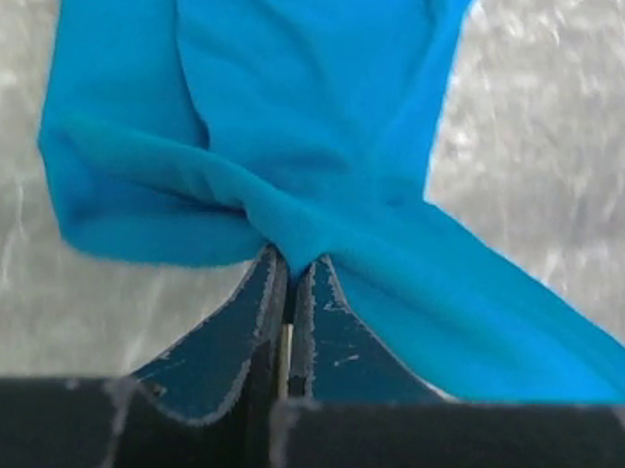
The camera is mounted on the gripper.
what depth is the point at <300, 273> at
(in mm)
I'd estimate 129 mm.

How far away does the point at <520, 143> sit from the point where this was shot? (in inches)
Maybe 19.1 in.

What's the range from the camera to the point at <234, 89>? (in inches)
13.3 in or so.

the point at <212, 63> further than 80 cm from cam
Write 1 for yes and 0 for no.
0

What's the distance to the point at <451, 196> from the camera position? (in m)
I'd estimate 0.452 m.

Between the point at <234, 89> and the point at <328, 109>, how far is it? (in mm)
~56 mm

